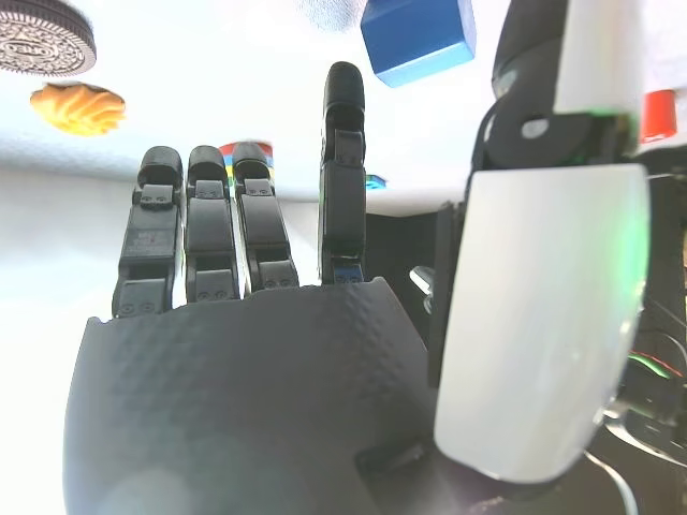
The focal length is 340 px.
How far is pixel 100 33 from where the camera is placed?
13.8cm

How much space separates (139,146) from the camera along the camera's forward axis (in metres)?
0.277

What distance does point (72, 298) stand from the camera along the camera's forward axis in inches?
12.26

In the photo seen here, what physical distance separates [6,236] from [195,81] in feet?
0.825

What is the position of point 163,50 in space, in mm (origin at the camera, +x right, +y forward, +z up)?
(-86, 155, 107)

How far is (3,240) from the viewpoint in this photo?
0.934 ft

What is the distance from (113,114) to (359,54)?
0.143 m

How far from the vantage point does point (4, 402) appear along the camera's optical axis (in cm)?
26.9

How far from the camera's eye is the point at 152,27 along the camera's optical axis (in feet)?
0.453

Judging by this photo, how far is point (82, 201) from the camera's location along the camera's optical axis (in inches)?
13.28

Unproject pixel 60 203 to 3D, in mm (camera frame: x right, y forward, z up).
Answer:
(-280, 322, 72)

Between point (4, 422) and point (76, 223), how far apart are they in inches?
7.33

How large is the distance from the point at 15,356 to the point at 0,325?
0.029 m

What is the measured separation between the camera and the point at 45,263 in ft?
0.992

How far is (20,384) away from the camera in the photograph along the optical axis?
0.910 feet

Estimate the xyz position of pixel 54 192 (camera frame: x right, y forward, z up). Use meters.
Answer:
(-0.286, 0.321, 0.082)
